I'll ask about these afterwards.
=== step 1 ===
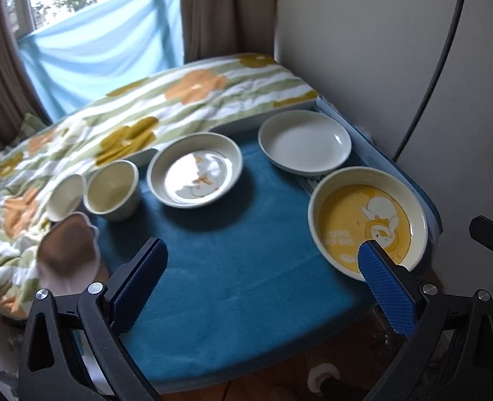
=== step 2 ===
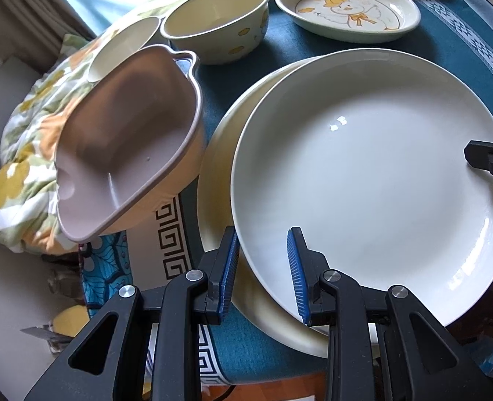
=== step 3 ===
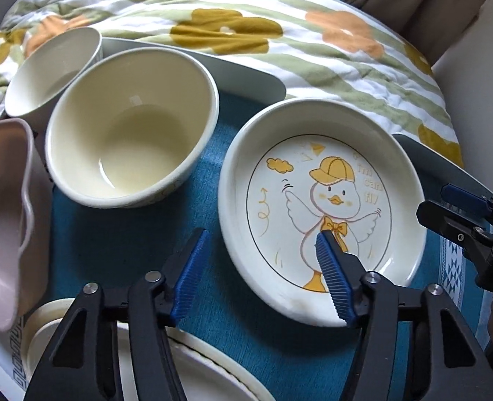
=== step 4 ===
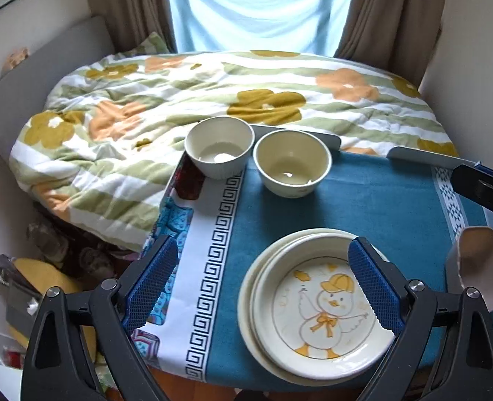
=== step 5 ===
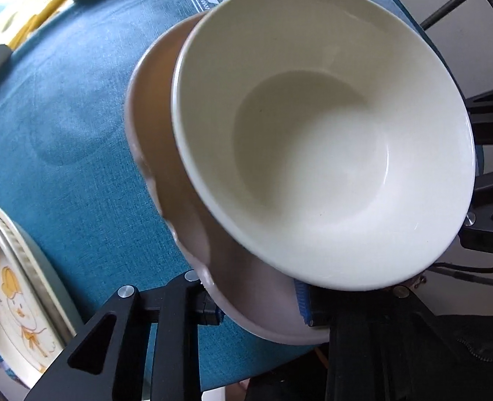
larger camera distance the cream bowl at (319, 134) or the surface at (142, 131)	cream bowl at (319, 134)
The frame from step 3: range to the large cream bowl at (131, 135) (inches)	6.3
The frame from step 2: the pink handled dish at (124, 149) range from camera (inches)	8.1
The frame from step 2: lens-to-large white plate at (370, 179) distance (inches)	5.0
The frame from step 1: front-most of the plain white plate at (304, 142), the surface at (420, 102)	plain white plate at (304, 142)
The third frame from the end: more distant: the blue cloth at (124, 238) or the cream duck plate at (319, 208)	cream duck plate
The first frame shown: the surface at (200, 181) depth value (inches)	15.7
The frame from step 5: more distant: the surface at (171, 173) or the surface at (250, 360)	surface at (250, 360)
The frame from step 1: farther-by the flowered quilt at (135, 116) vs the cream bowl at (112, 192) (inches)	18.6
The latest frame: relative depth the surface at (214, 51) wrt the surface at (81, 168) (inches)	-2.4
